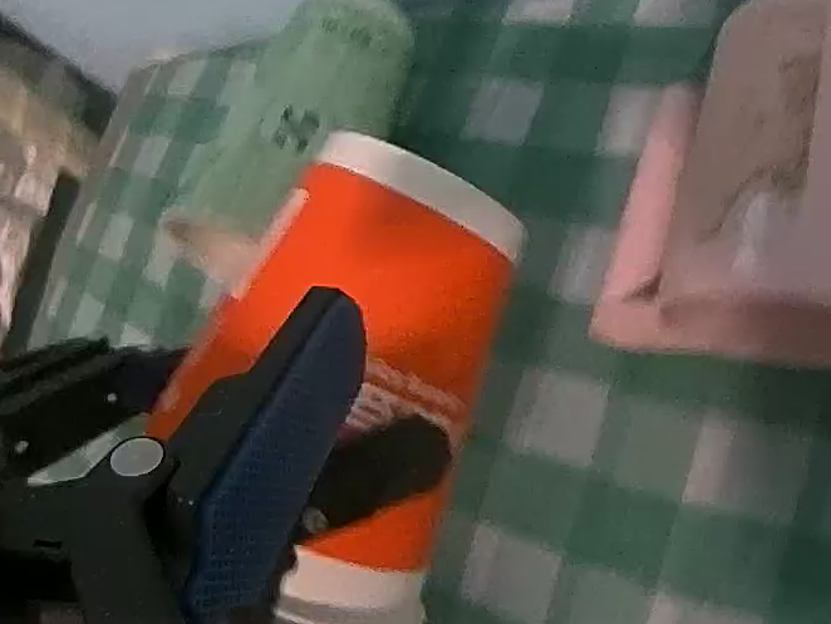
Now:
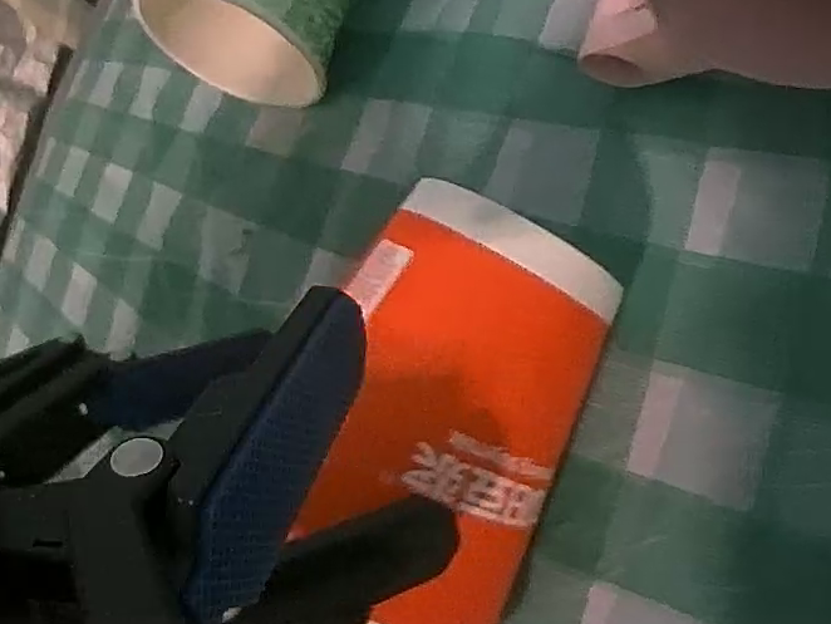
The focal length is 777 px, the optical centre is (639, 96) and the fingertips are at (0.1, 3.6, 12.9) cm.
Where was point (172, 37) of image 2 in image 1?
[192, 243]
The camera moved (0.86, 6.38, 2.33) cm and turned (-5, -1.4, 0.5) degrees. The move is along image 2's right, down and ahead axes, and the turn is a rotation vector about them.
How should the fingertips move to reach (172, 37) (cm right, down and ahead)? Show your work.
Match in image 1: (192, 243)
Lens distortion: too large to triangulate
Depth ~ 28.0 cm
Right of the camera ~ -19.4 cm
Down from the camera ~ -2.5 cm
Offset = (right, down, depth) - fingertips = (-19.4, -2.5, 28.0) - (0.1, 3.6, 12.9) = (-19.5, -6.1, 15.1) cm
Between the fingers? no
